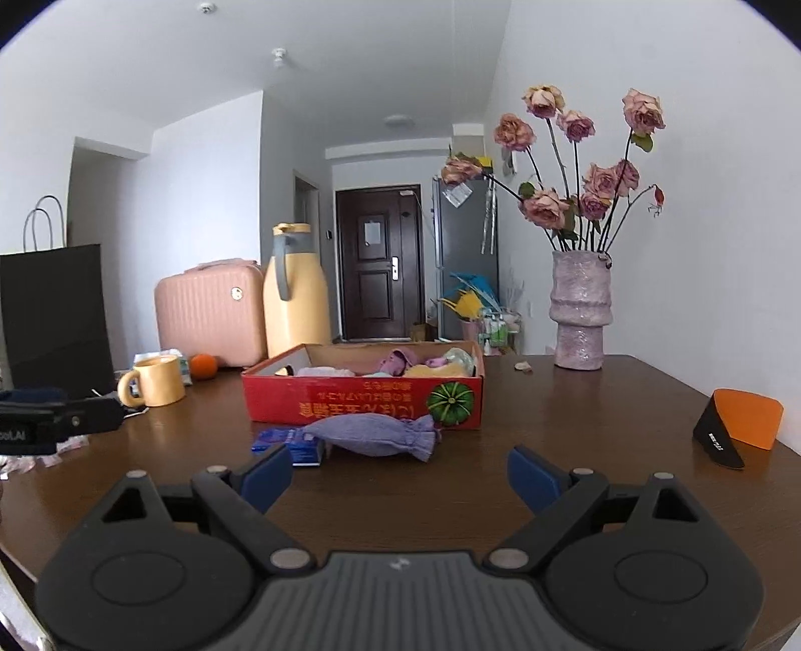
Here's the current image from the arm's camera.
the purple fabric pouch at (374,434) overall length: 13.2 cm
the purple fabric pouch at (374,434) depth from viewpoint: 37.8 cm
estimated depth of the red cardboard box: 48.7 cm
